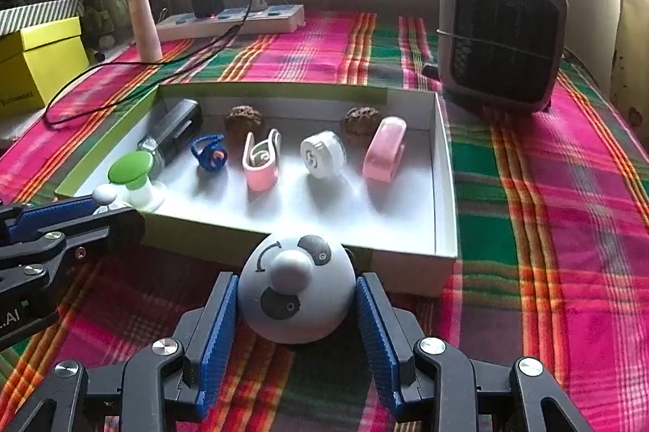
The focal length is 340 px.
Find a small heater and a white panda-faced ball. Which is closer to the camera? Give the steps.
Small heater: pixel (504, 14), depth: about 21.0 cm
White panda-faced ball: pixel (295, 283), depth: about 10.8 cm
Compare the depths: 10.8 < 21.0
Answer: white panda-faced ball
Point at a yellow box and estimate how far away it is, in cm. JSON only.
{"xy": [21, 84], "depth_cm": 36.7}
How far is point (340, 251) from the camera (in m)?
0.123
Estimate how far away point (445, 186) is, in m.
0.173
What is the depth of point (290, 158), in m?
0.242
